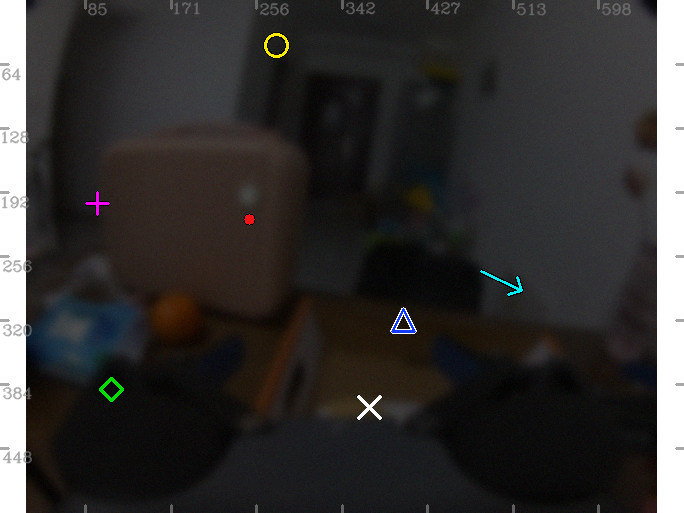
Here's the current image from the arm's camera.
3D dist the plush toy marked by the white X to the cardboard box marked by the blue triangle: 0.14 meters
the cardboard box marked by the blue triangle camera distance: 0.33 meters
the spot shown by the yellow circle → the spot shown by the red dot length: 3.24 meters
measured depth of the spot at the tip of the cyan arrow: 1.15 meters
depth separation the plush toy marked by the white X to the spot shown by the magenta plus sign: 2.34 meters
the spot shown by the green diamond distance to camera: 0.07 meters
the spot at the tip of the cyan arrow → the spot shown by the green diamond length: 1.40 meters
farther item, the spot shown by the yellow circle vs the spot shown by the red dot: the spot shown by the yellow circle
